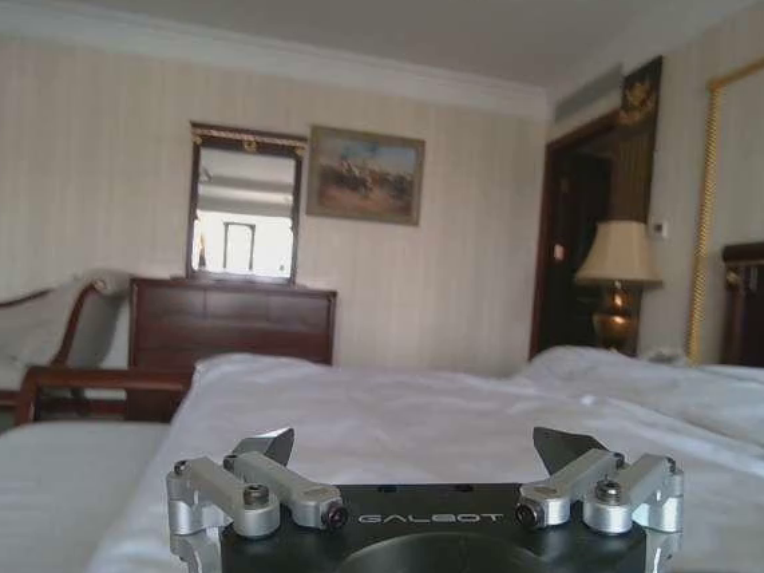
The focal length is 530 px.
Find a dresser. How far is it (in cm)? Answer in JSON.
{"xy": [186, 320], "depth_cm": 299.5}
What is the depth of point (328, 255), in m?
3.64
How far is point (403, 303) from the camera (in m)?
3.78
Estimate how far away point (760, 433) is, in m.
1.04
